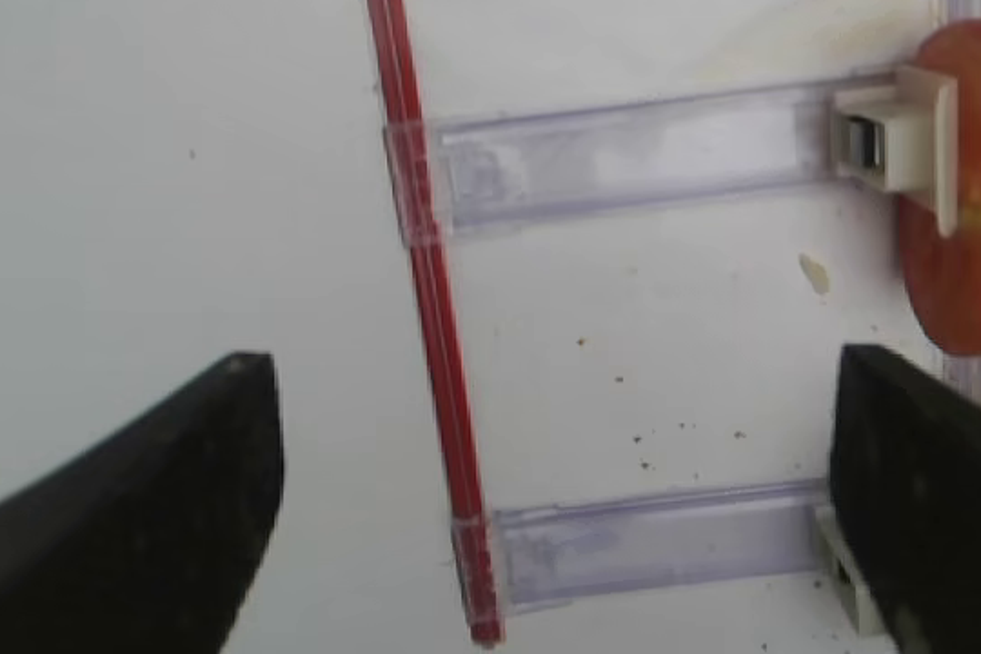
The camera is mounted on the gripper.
so is the tomato slices @ (967, 197) left of the tool tip or what
(A) Yes (B) No
B

Along the approach vector, what's the offset from the TCP to the tomato slices @ (967, 197)?
(A) 20.2 cm (B) 10.8 cm
B

